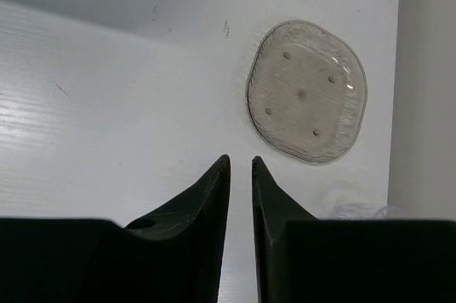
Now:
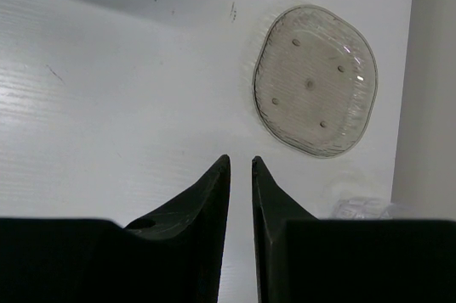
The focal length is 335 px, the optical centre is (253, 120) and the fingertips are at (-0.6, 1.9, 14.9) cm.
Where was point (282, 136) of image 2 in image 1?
[276, 144]
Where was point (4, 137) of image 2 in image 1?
[13, 147]
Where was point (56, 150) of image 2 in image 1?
[61, 160]
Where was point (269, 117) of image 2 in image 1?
[263, 126]
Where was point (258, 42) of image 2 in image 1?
[250, 55]
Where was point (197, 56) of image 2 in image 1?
[193, 70]
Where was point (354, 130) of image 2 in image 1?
[346, 137]
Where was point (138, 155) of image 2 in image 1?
[138, 164]
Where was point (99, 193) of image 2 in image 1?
[101, 199]
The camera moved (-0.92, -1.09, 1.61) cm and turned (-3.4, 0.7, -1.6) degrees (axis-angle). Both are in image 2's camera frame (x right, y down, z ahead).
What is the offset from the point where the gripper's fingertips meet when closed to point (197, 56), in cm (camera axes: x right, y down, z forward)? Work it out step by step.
Match in image 1: (193, 70)
Lens distortion: small
Without the rotation = (193, 70) rotated by (3.4, -0.7, 1.6) degrees = (190, 48)
Parallax in y = 48 - 56 = -8 px, too small to triangulate
Depth ~ 29.6 cm
Right of the camera = (x - centre x) * depth / focal length = (197 - 253) * 29.6 / 335 = -4.9 cm
Down from the camera = (y - centre y) * depth / focal length = (56 - 120) * 29.6 / 335 = -5.7 cm
From the fingertips = (right, down, depth) - fingertips = (-4.9, -5.7, 29.6) - (-0.6, 1.9, 14.9) = (-4.3, -7.6, 14.7) cm
Would closing now pinch that exact spot? no
